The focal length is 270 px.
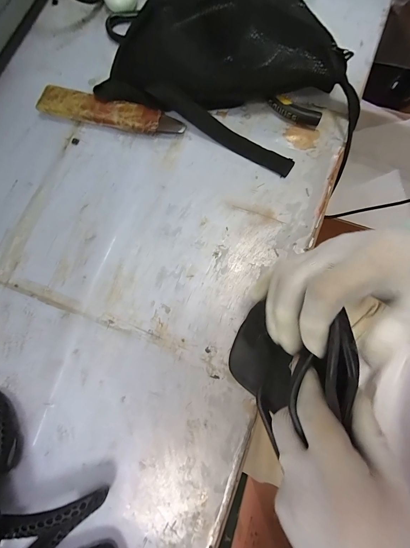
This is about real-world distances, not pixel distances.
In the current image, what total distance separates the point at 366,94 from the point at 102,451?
1.015 m

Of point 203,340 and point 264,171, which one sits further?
point 264,171

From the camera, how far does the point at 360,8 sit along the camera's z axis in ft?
1.299

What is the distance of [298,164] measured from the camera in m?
0.343

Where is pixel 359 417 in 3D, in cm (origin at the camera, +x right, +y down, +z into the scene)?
(10.8, 10.0, 18.7)

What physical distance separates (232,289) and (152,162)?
191 millimetres

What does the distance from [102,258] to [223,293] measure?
14.7cm

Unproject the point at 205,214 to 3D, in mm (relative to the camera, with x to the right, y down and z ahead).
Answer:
(0, -72, 329)

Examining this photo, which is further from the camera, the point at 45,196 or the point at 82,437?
the point at 45,196

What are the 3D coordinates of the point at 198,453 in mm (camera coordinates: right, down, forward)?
(-7, 184, 271)

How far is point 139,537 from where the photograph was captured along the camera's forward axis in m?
0.253

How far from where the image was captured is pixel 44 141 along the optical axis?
353 mm

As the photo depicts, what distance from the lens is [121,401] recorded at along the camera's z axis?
0.280 metres

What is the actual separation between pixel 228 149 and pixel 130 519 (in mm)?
419

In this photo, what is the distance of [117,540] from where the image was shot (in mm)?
251

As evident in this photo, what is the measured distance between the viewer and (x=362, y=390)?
0.197m

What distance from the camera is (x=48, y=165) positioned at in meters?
0.346

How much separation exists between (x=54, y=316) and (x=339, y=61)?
1.419 feet

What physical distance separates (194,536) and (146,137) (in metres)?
0.447

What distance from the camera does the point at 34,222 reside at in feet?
1.065

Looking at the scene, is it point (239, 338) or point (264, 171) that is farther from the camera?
point (264, 171)
